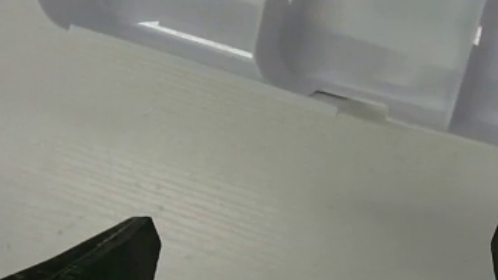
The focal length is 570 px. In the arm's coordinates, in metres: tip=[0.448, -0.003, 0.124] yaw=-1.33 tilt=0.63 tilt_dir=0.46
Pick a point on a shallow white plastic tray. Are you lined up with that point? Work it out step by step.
Shallow white plastic tray: pixel (355, 91)
Going straight down, the gripper lands at: (366, 136)
Gap right in the picture ≈ -0.005 m
Gap up in the picture ≈ 0.022 m
Picture right, in the arm's axes = (cos(yaw), sin(yaw)) = (cos(-1.33), sin(-1.33)) = (0.238, -0.971)
Picture up, in the arm's axes = (-sin(yaw), cos(yaw)) = (0.971, 0.238)
Move = gap right × picture right + gap up × picture up = -0.005 × (0.238, -0.971) + 0.022 × (0.971, 0.238) = (0.020, 0.010) m
New position = tip + move = (0.448, -0.003) + (0.020, 0.010) = (0.468, 0.007) m
Length of the move = √(0.020² + 0.010²) = 0.022 m
Lined up (within 0.02 m)? 0.022 ≥ 0.02, so no
